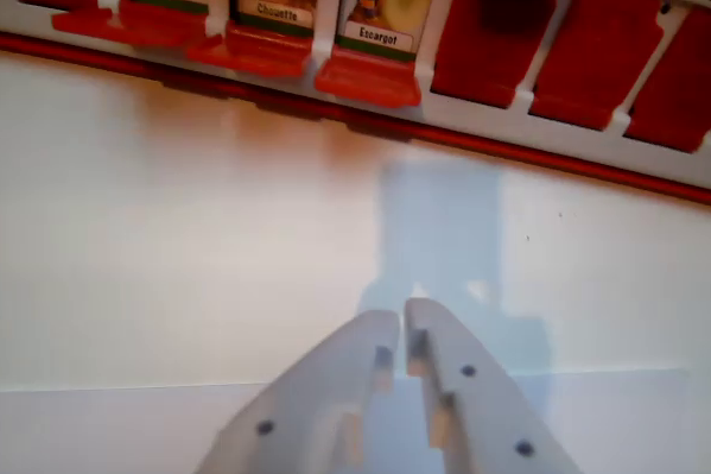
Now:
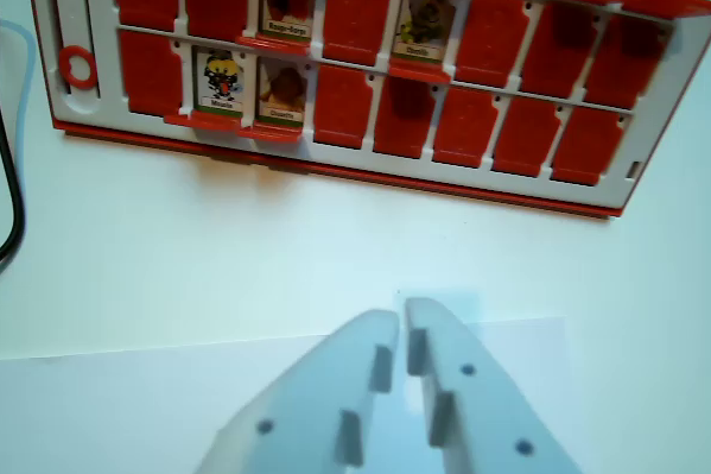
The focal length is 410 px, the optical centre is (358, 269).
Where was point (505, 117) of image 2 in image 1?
[669, 44]
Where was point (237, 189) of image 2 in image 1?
[206, 140]
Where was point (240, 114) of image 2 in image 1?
[204, 9]
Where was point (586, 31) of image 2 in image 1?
out of view
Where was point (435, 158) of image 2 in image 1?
[533, 109]
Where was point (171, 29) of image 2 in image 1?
out of view
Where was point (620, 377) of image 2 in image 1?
out of view
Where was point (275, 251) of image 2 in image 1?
[265, 246]
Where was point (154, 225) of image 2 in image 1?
[75, 195]
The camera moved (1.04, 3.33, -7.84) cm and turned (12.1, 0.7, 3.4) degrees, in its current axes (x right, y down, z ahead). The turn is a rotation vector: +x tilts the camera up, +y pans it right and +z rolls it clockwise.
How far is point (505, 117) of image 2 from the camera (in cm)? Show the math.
In image 1: (669, 44)
Lens distortion: small
With the camera's turn undone = (669, 44) rotated by (-12.1, -0.7, -3.4) degrees = (624, 132)
Shift in x = 624 - 505 = 119 px
Pixels from centre = 624 - 358 = 266 px
Depth = (focal length * move right - pixels from centre * move ahead) / shift = (410 * 1.04 - 266 * (-7.84)) / 119 = (426.4 - (-2085.44)) / 119 = 2511.84 / 119 = 21.1 cm
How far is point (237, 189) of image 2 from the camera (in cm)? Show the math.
In image 1: (206, 140)
Lens distortion: small
With the camera's turn undone = (206, 140) rotated by (-12.1, -0.7, -3.4) degrees = (202, 239)
Shift in y = 239 - 189 = 50 px
Pixels from centre = 239 - 269 = -30 px
Depth = (focal length * move down - pixels from centre * move ahead) / shift = (410 * 3.33 - (-30) * (-7.84)) / 50 = (1365.3 - 235.2) / 50 = 1130.1 / 50 = 22.6 cm
